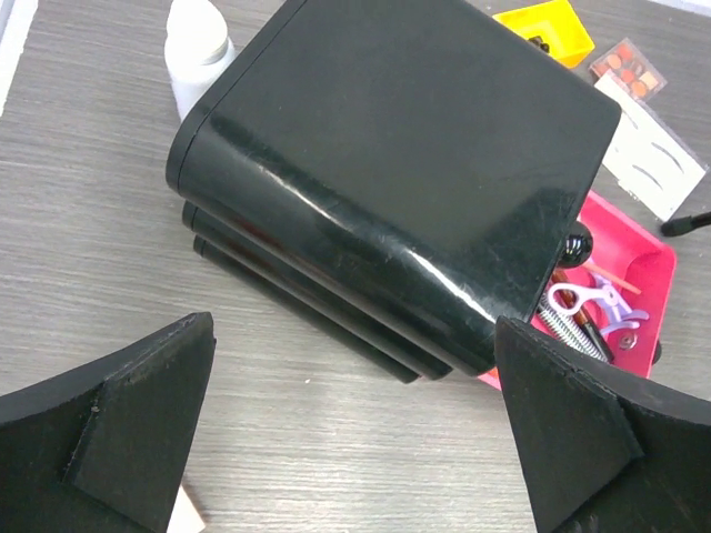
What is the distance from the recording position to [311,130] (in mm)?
229

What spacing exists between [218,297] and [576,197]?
0.878 feet

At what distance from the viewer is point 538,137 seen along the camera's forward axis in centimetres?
25.6

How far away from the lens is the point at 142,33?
430 mm

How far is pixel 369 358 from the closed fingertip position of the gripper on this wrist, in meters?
0.229

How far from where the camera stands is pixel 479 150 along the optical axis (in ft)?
0.808

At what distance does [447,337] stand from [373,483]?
7.57 inches

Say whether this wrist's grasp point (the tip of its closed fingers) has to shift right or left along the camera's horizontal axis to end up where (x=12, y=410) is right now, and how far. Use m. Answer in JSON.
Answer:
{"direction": "left", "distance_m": 0.053}

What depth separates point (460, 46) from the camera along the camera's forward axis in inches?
10.34

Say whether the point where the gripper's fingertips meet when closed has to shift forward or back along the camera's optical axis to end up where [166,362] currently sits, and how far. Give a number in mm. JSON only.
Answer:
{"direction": "back", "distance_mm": 36}

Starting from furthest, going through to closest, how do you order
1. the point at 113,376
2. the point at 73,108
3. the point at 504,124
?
the point at 73,108 > the point at 504,124 > the point at 113,376

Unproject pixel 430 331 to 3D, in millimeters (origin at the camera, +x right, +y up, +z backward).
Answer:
(37, -32, -235)

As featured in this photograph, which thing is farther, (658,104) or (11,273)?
(658,104)

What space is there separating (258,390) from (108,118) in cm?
25.9

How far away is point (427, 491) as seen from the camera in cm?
37.4

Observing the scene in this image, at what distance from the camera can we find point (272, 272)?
0.298 metres

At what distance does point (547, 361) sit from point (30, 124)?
0.438m

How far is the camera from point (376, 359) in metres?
0.368

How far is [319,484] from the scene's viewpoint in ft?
1.182

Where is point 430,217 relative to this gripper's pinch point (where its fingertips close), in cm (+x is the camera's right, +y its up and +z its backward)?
(3.7, 4.3, -8.1)

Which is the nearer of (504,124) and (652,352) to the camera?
(504,124)

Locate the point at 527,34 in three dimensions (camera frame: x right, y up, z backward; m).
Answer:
(0.185, 0.250, -0.514)

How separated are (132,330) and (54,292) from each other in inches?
2.51

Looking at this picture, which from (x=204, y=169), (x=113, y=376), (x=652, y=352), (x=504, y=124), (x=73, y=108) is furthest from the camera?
(x=73, y=108)

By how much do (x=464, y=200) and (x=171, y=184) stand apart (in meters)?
0.145

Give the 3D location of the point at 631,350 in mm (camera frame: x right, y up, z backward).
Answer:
(213, -65, -365)
